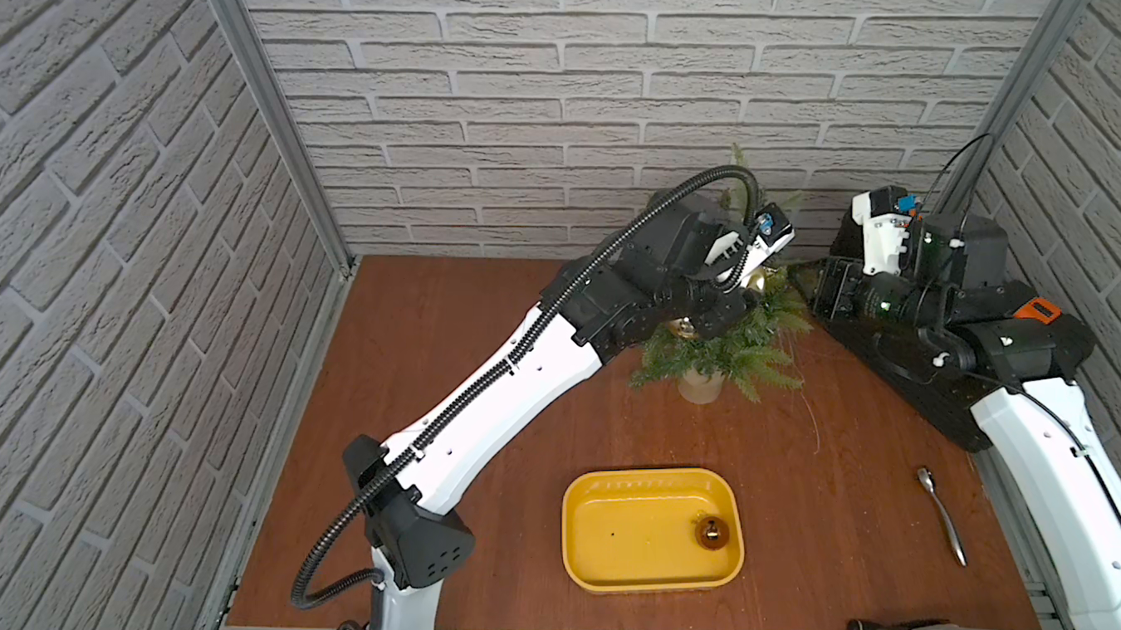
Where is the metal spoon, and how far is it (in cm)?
(927, 476), 92.2 cm
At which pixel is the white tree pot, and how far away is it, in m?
(695, 390), 1.003 m
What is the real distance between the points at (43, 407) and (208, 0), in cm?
58.6
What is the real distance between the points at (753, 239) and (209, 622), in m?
0.903
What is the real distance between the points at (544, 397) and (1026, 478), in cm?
38.1
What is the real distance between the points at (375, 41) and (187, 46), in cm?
24.7
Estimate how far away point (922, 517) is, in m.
0.902
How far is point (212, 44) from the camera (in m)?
0.852
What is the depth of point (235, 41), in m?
0.881
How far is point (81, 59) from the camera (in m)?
0.626
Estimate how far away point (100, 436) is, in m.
0.659
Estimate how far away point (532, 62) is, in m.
0.952
